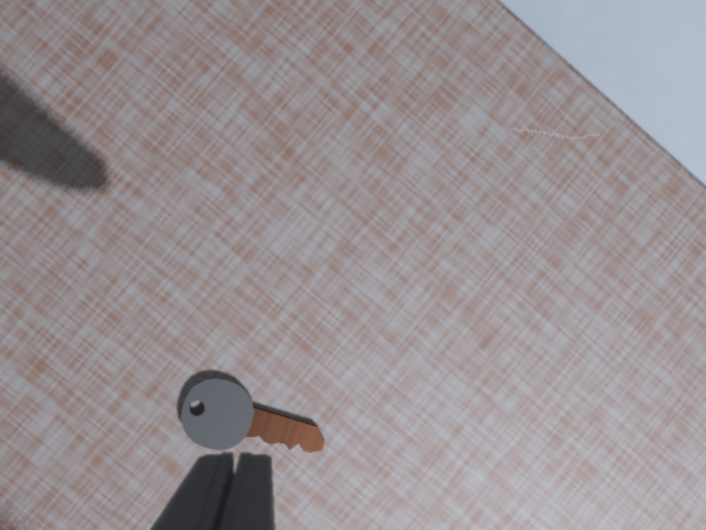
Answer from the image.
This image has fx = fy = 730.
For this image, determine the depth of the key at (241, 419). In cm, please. 18.9 centimetres.
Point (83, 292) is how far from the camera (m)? About 0.189 metres.
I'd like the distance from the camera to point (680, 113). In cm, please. It's roughly 65.6 centimetres from the lens.
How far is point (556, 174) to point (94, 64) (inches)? About 4.9 inches.
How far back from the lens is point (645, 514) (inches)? Approximately 8.0 inches.
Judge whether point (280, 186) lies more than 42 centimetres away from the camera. nope
